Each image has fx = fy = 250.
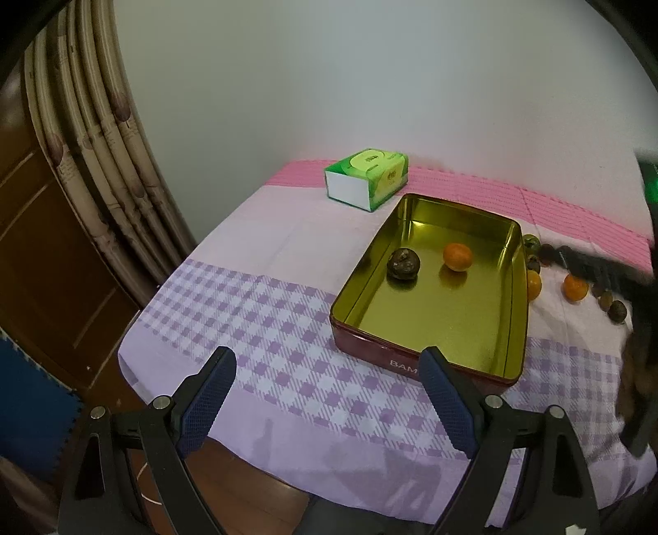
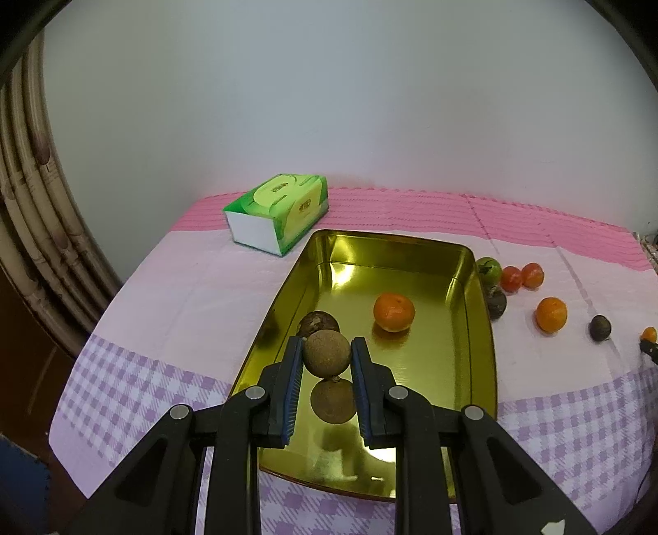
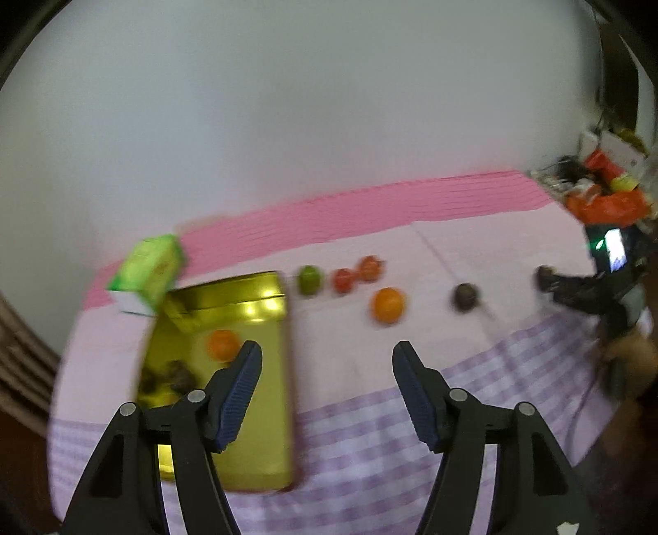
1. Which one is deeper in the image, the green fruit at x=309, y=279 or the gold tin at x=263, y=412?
the green fruit
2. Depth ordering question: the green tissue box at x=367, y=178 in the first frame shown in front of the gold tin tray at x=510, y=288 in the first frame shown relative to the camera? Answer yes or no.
no
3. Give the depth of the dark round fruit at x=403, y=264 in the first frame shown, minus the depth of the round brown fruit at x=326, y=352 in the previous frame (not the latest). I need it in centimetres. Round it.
17 centimetres
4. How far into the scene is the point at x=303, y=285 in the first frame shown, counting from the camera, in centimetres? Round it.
30 centimetres
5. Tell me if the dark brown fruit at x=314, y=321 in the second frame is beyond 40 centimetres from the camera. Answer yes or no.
no
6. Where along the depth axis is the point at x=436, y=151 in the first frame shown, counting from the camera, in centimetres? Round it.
46 centimetres
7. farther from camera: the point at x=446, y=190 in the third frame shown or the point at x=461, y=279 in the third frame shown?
the point at x=446, y=190 in the third frame shown
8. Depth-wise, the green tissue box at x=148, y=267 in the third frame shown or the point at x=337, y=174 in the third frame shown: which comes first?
the green tissue box at x=148, y=267 in the third frame shown
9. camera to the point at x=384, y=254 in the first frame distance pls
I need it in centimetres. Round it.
32 centimetres
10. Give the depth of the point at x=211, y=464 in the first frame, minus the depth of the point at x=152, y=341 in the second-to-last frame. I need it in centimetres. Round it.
40 centimetres
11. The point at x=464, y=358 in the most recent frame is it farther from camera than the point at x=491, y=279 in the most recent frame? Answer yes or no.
no
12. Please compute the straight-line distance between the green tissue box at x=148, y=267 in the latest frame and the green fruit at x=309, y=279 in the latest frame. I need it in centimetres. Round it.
25 centimetres
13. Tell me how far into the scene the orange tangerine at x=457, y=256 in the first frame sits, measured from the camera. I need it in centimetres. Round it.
27 centimetres
